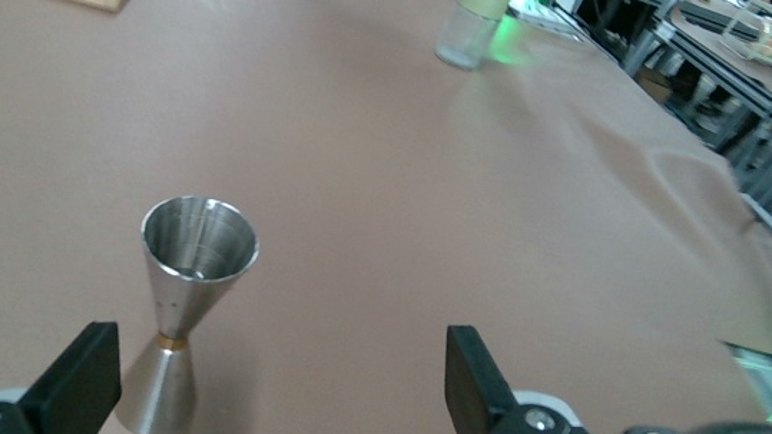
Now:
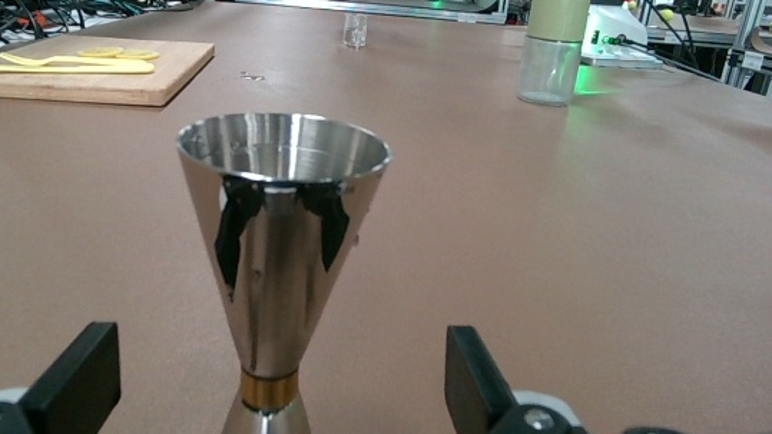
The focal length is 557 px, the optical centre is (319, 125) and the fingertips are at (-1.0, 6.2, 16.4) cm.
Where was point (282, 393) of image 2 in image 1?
[179, 345]
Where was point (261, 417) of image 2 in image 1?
[166, 351]
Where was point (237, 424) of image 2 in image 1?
[151, 353]
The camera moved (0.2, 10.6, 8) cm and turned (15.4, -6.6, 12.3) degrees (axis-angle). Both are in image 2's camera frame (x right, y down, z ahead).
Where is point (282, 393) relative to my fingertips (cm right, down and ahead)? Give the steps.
In image 1: (179, 345)
Lens distortion: small
With the camera's turn undone = (179, 345) rotated by (-15.4, 6.6, -12.3) degrees = (302, 560)
Disparity in y = 560 - 393 = 167 px
Pixels from centre = 560 - 125 = 435 px
Depth = (focal length * move down - pixels from centre * move ahead) / disparity = (557 * 10.6 - 435 * 8) / 167 = (5904.2 - 3480) / 167 = 2424.2 / 167 = 14.5 cm
Right of the camera = (x - centre x) * depth / focal length = (282 - 319) * 14.5 / 557 = -1.0 cm
Down from the camera = (y - centre y) * depth / focal length = (393 - 125) * 14.5 / 557 = 7.0 cm
From the fingertips = (right, down, depth) - fingertips = (-1.0, 7.0, 14.5) - (-1.0, 6.2, 16.4) = (0.0, 0.8, -1.9) cm
Between the fingers? yes
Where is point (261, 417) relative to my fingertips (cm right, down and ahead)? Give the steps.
In image 1: (166, 351)
Lens distortion: small
With the camera's turn undone = (166, 351) rotated by (-15.4, 6.6, -12.3) degrees = (289, 570)
Disparity in y = 570 - 417 = 153 px
Pixels from centre = 570 - 125 = 445 px
Depth = (focal length * move down - pixels from centre * move ahead) / disparity = (557 * 10.6 - 445 * 8) / 153 = (5904.2 - 3560) / 153 = 2344.2 / 153 = 15.3 cm
Right of the camera = (x - centre x) * depth / focal length = (261 - 319) * 15.3 / 557 = -1.6 cm
Down from the camera = (y - centre y) * depth / focal length = (417 - 125) * 15.3 / 557 = 8.0 cm
From the fingertips = (right, down, depth) - fingertips = (-1.6, 8.0, 15.3) - (-1.0, 6.2, 16.4) = (-0.6, 1.8, -1.1) cm
Between the fingers? maybe
